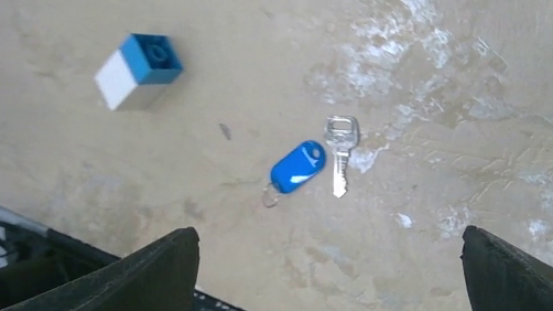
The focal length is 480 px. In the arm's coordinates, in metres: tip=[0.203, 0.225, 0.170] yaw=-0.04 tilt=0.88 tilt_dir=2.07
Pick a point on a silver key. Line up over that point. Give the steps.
Silver key: at (340, 124)
Spot straight below the gripper: (469, 203)
Offset right in the picture ≈ -0.086 m
Offset up in the picture ≈ 0.049 m
Picture right, in the arm's axes = (cos(yaw), sin(yaw)) = (cos(-0.04), sin(-0.04)) = (0.999, -0.040)
Picture up, in the arm's axes = (-sin(yaw), cos(yaw)) = (0.040, 0.999)
Move = offset right × picture right + offset up × picture up = -0.086 × (0.999, -0.040) + 0.049 × (0.040, 0.999) = (-0.084, 0.052) m
New position = tip + move = (0.203, 0.225) + (-0.084, 0.052) = (0.119, 0.277) m
Length of the move = √((-0.084)² + 0.052²) = 0.099 m
Lined up already (within 0.02 m)? 0.099 ≥ 0.02, so no
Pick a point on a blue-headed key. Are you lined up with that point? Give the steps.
Blue-headed key: at (301, 163)
Spot straight below the gripper: (469, 203)
Offset right in the picture ≈ -0.115 m
Offset up in the picture ≈ 0.021 m
Picture right, in the arm's axes = (cos(yaw), sin(yaw)) = (cos(-0.04), sin(-0.04)) = (0.999, -0.040)
Picture up, in the arm's axes = (-sin(yaw), cos(yaw)) = (0.040, 0.999)
Move = offset right × picture right + offset up × picture up = -0.115 × (0.999, -0.040) + 0.021 × (0.040, 0.999) = (-0.114, 0.026) m
New position = tip + move = (0.203, 0.225) + (-0.114, 0.026) = (0.089, 0.251) m
Length of the move = √((-0.114)² + 0.026²) = 0.117 m
Lined up (within 0.02 m)? 0.117 ≥ 0.02, so no
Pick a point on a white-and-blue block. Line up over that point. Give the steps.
White-and-blue block: at (142, 68)
Spot straight below the gripper: (469, 203)
Offset right in the picture ≈ -0.238 m
Offset up in the picture ≈ 0.092 m
Picture right, in the arm's axes = (cos(yaw), sin(yaw)) = (cos(-0.04), sin(-0.04)) = (0.999, -0.040)
Picture up, in the arm's axes = (-sin(yaw), cos(yaw)) = (0.040, 0.999)
Move = offset right × picture right + offset up × picture up = -0.238 × (0.999, -0.040) + 0.092 × (0.040, 0.999) = (-0.234, 0.101) m
New position = tip + move = (0.203, 0.225) + (-0.234, 0.101) = (-0.031, 0.326) m
Length of the move = √((-0.234)² + 0.101²) = 0.255 m
Lined up already (within 0.02 m)? 0.255 ≥ 0.02, so no
